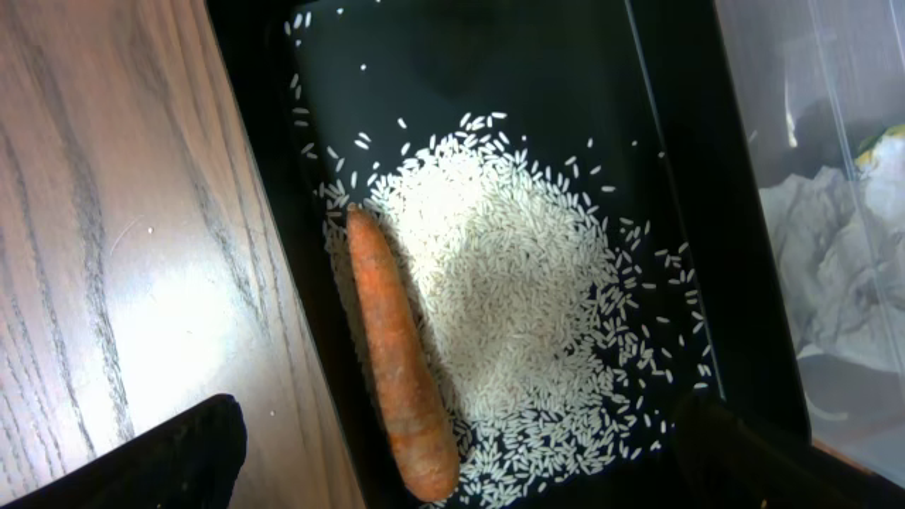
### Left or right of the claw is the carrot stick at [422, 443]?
Left

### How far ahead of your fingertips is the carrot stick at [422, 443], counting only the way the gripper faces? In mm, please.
Approximately 63 mm

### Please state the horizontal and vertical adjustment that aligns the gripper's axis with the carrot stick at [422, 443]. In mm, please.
13 mm to the left, 78 mm down

